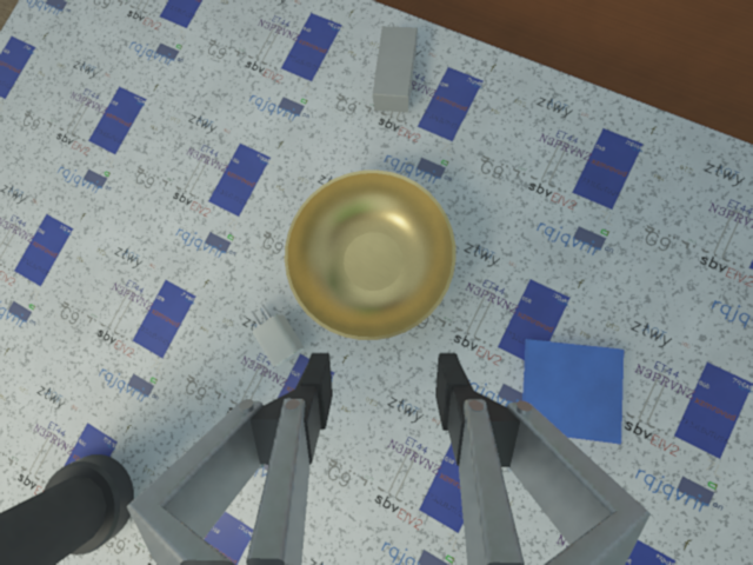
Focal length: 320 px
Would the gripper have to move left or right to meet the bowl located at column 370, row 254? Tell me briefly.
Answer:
Confirmed: left.
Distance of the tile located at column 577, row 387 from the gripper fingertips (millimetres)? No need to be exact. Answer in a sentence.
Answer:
The gap is 258 millimeters.
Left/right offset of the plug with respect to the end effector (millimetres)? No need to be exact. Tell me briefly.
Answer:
104 millimeters to the left, approximately.
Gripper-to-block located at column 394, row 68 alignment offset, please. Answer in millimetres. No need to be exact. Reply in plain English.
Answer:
10 millimeters to the right and 164 millimeters up in the end effector's frame.
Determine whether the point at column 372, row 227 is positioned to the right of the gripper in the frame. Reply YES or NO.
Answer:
NO
